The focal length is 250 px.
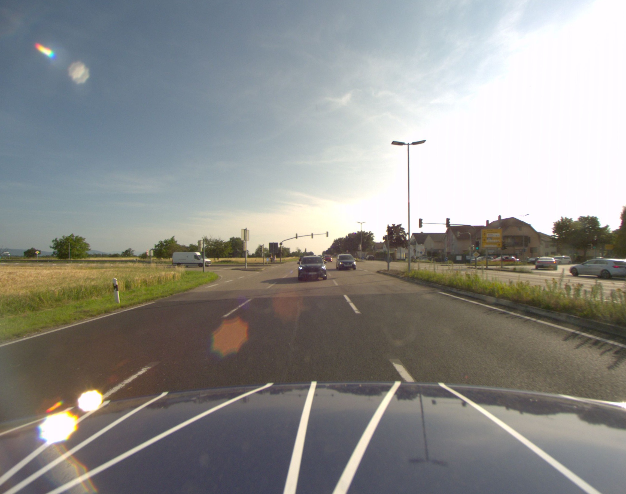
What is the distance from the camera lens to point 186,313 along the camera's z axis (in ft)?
25.2

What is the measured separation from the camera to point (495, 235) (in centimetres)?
2954

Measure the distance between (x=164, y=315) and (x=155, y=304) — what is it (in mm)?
2744

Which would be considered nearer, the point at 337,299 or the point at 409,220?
the point at 337,299

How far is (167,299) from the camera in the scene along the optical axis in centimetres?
1057

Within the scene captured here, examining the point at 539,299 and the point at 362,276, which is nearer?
the point at 539,299

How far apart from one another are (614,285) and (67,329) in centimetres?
2398

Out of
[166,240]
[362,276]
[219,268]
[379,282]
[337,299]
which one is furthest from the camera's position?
[166,240]

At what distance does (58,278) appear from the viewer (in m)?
16.1

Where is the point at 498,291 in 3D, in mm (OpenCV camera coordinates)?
(5554, 1352, 7342)

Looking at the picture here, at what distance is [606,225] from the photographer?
63.5 meters

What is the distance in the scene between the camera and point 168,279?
682 inches

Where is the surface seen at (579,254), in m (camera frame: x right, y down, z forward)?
(68.94, 2.09, 63.73)

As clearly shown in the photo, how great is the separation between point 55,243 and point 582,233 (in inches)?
5433

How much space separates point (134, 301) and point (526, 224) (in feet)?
239

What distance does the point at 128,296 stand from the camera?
39.0 ft

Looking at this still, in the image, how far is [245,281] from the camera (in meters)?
17.7

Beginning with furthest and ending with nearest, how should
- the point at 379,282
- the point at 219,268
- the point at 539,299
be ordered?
the point at 219,268, the point at 379,282, the point at 539,299

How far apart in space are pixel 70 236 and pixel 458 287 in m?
103

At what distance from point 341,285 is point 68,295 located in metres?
12.3

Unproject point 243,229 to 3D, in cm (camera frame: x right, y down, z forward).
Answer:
(-907, -229, 3267)

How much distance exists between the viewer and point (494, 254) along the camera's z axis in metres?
53.4

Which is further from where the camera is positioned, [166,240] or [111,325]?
[166,240]
